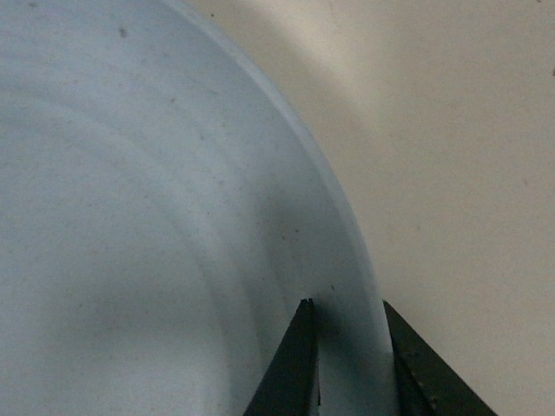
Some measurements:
Point [52, 396] is more remote from the camera than point [459, 413] by 41 millimetres.
Seen from the camera, point [73, 142] lies at a depth of 111 millimetres.
In this image, the depth of point [235, 154] is roughly 104 millimetres.
Looking at point [201, 122] and point [426, 378], the one further back is point [201, 122].
The camera's distance to point [180, 308] comes out to 106 millimetres.
In the real scene, point [180, 308] and point [52, 396] are separated by 36 millimetres, point to point.
